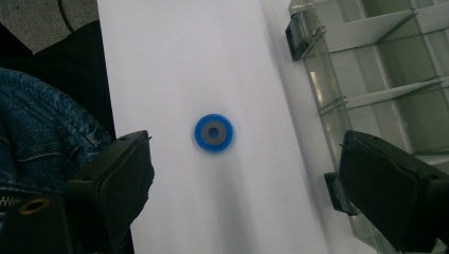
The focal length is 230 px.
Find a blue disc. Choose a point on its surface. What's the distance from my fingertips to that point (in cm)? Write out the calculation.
Where the fingertips would meet: pixel (242, 140), depth ≈ 11.2 cm
Blue disc: pixel (214, 131), depth ≈ 17.5 cm
Forward = object depth - fingertip depth = 17.5 - 11.2 = 6.3 cm
Right of the fingertips ≈ -1.6 cm
Down from the fingertips ≈ -0.3 cm
Distance = sqrt(forward^2 + right^2 + down^2) = sqrt(6.3^2 + (-1.6)^2 + (-0.3)^2) = 6.5 cm
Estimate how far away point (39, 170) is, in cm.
19.2
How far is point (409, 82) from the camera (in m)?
0.167
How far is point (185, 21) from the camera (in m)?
0.194
